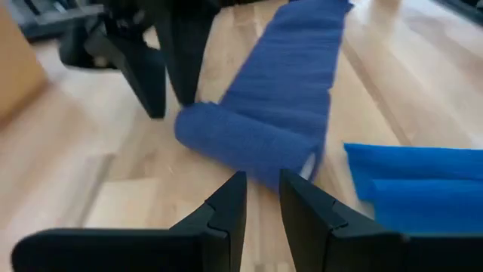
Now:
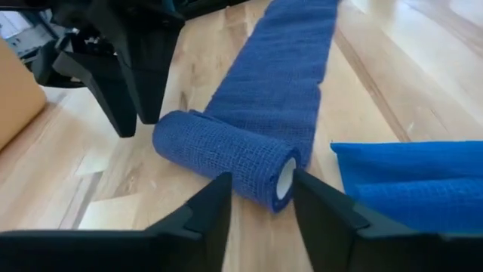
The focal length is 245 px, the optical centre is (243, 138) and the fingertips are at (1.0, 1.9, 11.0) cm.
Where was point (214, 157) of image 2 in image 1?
[239, 147]
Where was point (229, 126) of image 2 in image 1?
[252, 120]
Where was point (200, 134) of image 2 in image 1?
[226, 125]
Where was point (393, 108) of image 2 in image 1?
[396, 116]
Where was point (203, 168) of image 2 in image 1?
[227, 157]
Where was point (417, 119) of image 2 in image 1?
[418, 128]
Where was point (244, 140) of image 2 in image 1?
[269, 133]
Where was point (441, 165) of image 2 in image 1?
[439, 168]
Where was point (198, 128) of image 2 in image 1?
[224, 119]
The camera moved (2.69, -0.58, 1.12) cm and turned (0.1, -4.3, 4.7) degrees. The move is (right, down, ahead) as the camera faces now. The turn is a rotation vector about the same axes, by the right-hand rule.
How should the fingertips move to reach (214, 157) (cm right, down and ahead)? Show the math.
Same point in image 1: (239, 147)
Lens distortion: small
Without the rotation = (239, 147) rotated by (-0.1, 4.3, -4.7) degrees = (258, 147)
Disparity in x = 258 - 214 = 44 px
Pixels from centre = 258 - 243 = 15 px
Depth = (focal length * move right - pixels from centre * move ahead) / disparity = (245 * 2.69 - 15 * 1.12) / 44 = (659.05 - 16.8) / 44 = 642.25 / 44 = 14.6 cm
Right of the camera = (x - centre x) * depth / focal length = (214 - 243) * 14.6 / 245 = -1.7 cm
Down from the camera = (y - centre y) * depth / focal length = (157 - 138) * 14.6 / 245 = 1.1 cm
From the fingertips = (right, down, depth) - fingertips = (-1.7, 1.1, 14.6) - (1.0, 1.9, 11.0) = (-2.7, -0.8, 3.6) cm
Would the fingertips close on that exact spot? no
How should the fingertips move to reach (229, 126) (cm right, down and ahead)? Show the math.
Same point in image 1: (252, 120)
Lens distortion: small
Without the rotation = (252, 120) rotated by (-0.1, 4.3, -4.7) degrees = (269, 119)
Disparity in x = 269 - 229 = 40 px
Pixels from centre = 269 - 243 = 26 px
Depth = (focal length * move right - pixels from centre * move ahead) / disparity = (245 * 2.69 - 26 * 1.12) / 40 = (659.05 - 29.12) / 40 = 629.93 / 40 = 15.7 cm
Right of the camera = (x - centre x) * depth / focal length = (229 - 243) * 15.7 / 245 = -0.9 cm
Down from the camera = (y - centre y) * depth / focal length = (126 - 138) * 15.7 / 245 = -0.8 cm
From the fingertips = (right, down, depth) - fingertips = (-0.9, -0.8, 15.7) - (1.0, 1.9, 11.0) = (-1.9, -2.7, 4.7) cm
Would the fingertips close on that exact spot? no
